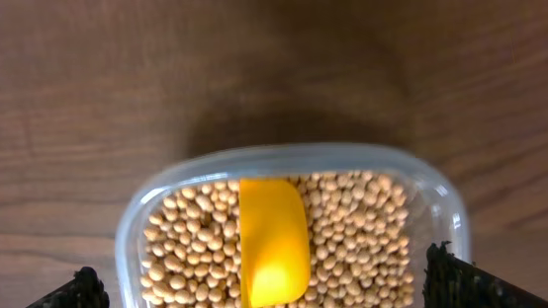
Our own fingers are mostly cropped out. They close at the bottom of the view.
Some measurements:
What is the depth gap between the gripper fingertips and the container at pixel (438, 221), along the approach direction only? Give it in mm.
around 55 millimetres
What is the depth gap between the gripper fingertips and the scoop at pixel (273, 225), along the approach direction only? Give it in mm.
around 50 millimetres
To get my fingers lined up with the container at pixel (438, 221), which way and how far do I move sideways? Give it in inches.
right by 3.4 inches
